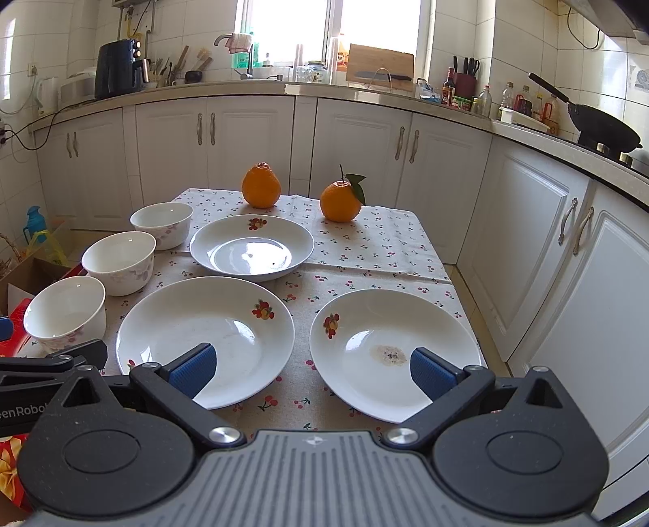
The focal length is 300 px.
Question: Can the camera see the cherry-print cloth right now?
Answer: yes

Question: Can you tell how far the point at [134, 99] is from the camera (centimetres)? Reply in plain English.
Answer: Somewhere near 99.1 centimeters.

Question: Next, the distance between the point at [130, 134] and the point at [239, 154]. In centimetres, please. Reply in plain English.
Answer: Best guess: 57.8 centimeters.

